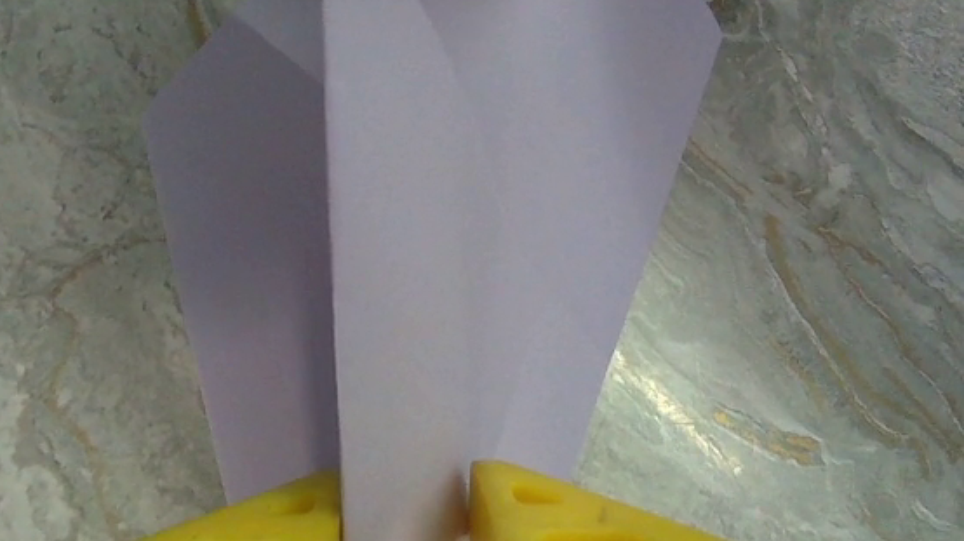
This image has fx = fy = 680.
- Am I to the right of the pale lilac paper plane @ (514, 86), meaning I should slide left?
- No
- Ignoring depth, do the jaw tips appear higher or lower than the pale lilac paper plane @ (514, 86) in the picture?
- Lower
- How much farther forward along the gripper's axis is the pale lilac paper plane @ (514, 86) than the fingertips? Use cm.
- 3.8 cm
